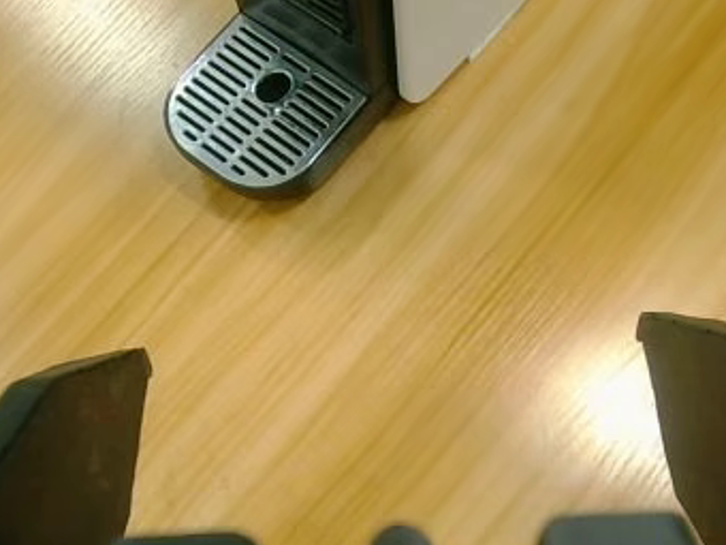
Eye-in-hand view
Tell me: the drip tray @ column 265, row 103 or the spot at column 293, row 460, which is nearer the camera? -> the spot at column 293, row 460
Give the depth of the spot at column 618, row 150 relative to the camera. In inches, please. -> 13.0 in
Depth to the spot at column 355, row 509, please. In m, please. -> 0.269 m
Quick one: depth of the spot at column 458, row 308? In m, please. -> 0.303 m
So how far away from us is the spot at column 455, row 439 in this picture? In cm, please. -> 27.7 cm
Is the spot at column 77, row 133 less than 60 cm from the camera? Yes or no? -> yes
